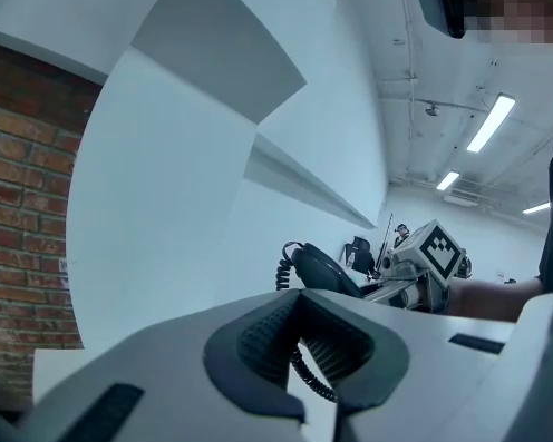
Tell me if the handset is farther away than the surface at column 252, row 234. (yes/no)
Don't guess: give None if it isn't shown. -> No
